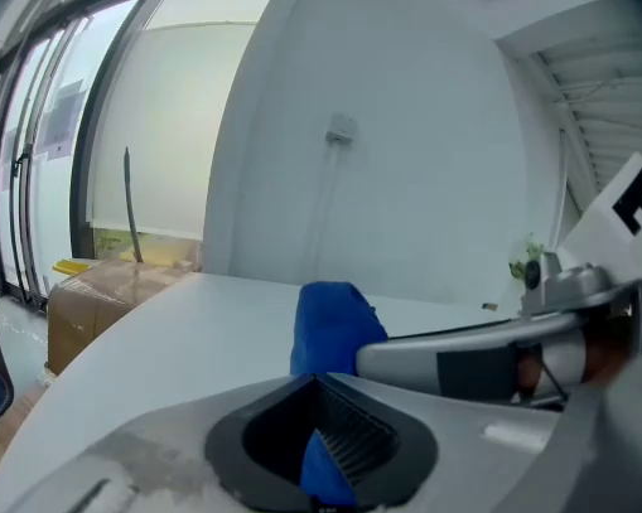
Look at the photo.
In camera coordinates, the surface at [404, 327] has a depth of 40.0 cm.
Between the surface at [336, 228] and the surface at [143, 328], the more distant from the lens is the surface at [336, 228].
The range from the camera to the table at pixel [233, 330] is 27.0 cm.
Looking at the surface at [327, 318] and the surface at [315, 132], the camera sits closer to the surface at [327, 318].
